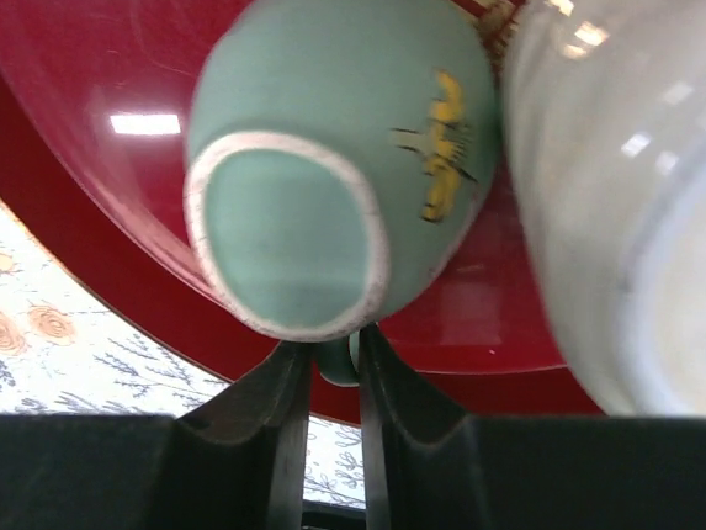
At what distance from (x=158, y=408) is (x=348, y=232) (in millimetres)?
208

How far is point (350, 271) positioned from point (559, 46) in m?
0.053

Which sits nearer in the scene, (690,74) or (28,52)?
(690,74)

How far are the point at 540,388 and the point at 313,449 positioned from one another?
0.398 ft

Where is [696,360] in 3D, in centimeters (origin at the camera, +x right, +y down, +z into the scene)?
(4.4, 1.2, 6.2)

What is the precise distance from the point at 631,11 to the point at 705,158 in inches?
0.99

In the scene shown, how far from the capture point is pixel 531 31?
3.95 inches

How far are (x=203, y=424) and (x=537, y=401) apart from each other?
13.6 cm

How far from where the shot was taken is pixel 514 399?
6.90 inches

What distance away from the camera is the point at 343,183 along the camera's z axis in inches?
3.43

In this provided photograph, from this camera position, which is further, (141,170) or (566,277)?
(141,170)

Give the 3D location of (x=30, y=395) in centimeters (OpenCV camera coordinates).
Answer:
(-18.8, 7.6, 27.3)

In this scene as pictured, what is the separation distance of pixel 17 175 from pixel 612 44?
178 millimetres

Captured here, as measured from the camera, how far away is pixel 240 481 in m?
0.048

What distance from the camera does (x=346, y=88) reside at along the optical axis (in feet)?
0.288

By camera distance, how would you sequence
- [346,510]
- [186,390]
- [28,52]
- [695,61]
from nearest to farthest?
1. [695,61]
2. [28,52]
3. [186,390]
4. [346,510]

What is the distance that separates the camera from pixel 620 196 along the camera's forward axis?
54 mm

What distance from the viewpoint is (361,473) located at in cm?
24.7

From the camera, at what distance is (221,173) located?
3.55 inches

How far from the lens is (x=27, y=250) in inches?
8.16

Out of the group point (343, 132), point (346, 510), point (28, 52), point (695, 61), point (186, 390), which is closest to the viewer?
point (695, 61)

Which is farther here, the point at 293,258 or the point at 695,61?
the point at 293,258

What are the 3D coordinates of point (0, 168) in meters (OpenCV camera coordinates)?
(-0.118, -0.032, 0.157)
